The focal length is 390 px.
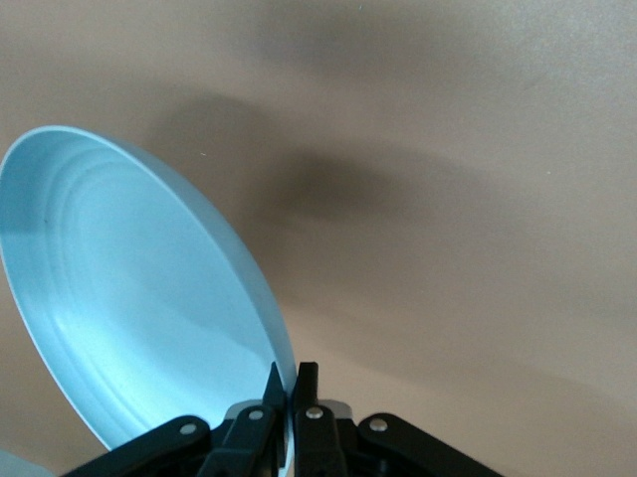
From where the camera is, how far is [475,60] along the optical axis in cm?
21.9

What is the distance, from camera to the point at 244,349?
18.4cm

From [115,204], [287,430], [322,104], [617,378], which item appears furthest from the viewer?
[617,378]

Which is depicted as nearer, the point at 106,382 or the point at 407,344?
the point at 106,382

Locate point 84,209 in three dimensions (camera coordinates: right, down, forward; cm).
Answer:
(-11.8, -1.5, 19.0)

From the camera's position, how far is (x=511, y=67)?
21.6 centimetres

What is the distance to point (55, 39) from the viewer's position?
0.291 m

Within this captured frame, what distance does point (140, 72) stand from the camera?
28.4 cm

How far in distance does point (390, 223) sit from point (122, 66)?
0.231 m

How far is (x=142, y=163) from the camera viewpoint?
0.437 ft

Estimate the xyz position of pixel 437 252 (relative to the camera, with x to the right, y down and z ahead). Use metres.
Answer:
(0.086, 0.009, 0.284)

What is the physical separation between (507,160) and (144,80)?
262 millimetres

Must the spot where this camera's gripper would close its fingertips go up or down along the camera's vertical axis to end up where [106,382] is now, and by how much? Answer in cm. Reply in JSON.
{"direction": "down", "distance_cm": 2.4}

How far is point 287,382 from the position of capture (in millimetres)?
140

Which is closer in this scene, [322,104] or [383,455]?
[383,455]

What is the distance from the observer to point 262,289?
14.4cm

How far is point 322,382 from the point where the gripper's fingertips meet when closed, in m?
0.239

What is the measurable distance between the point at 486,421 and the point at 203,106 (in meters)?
0.363

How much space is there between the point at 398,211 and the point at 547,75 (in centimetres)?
11.9

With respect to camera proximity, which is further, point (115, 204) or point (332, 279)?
point (332, 279)

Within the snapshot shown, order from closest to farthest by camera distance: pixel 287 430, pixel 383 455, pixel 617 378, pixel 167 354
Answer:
1. pixel 383 455
2. pixel 287 430
3. pixel 167 354
4. pixel 617 378

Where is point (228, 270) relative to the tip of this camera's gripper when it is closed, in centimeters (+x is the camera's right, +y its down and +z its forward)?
(-2.9, -4.7, 0.0)

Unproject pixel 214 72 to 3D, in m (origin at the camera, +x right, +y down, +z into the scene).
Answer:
(-0.074, -0.117, 0.267)

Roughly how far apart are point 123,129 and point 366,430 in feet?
1.001

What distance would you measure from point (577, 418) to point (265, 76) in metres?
0.368

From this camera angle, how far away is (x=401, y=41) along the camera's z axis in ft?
0.740

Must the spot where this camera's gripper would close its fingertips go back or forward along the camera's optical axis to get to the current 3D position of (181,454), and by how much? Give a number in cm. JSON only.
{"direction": "back", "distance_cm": 6.2}
